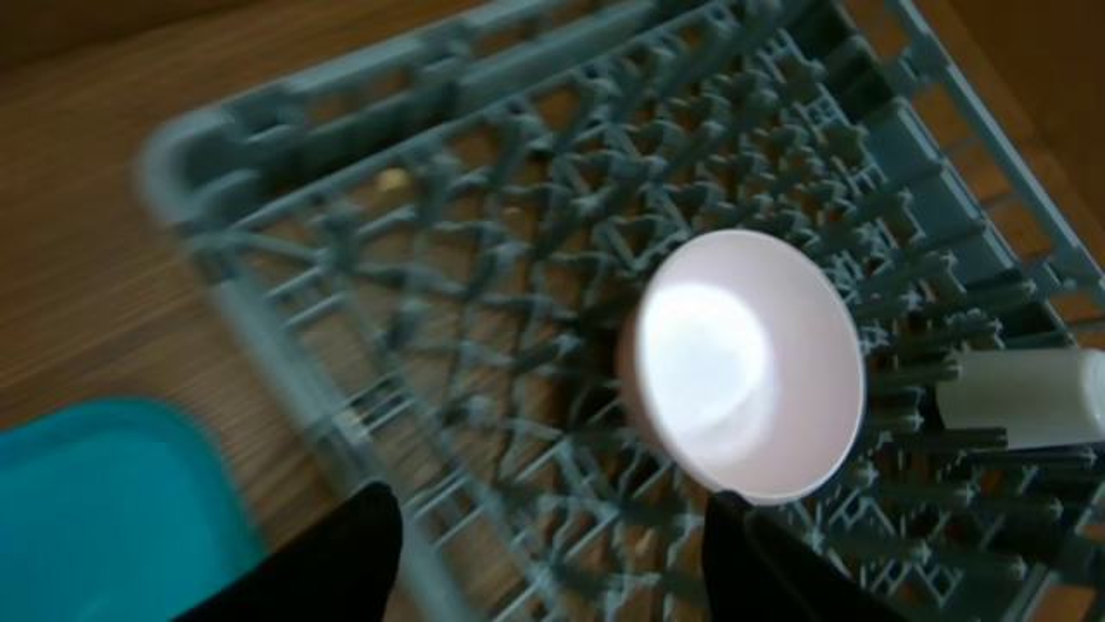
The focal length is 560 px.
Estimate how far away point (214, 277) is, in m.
0.217
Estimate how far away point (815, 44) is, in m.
0.454
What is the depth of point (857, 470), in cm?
38.8
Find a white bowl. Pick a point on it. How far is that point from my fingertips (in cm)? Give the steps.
Where the fingertips would meet: pixel (548, 511), depth ~ 9.5 cm
White bowl: pixel (738, 344), depth ~ 26.0 cm
Forward = object depth - fingertip depth = 26.0 - 9.5 = 16.5 cm
Right of the fingertips ~ 8.6 cm
Down from the fingertips ~ -1.9 cm
Distance = sqrt(forward**2 + right**2 + down**2) = sqrt(16.5**2 + 8.6**2 + (-1.9)**2) = 18.7 cm
